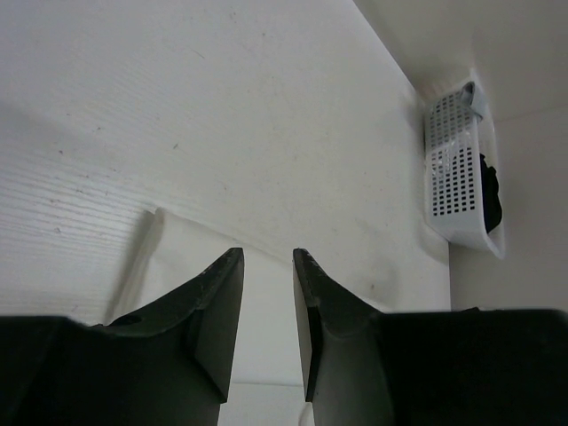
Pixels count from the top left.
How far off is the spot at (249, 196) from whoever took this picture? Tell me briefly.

Roughly 31 centimeters from the viewpoint.

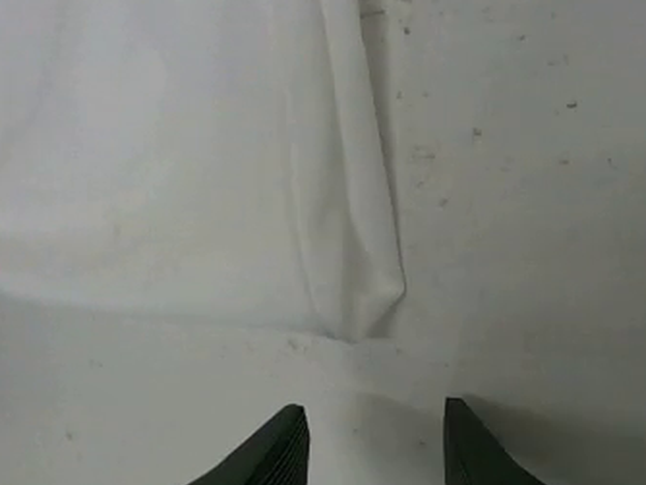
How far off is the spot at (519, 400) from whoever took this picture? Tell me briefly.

Roughly 14 centimeters from the viewpoint.

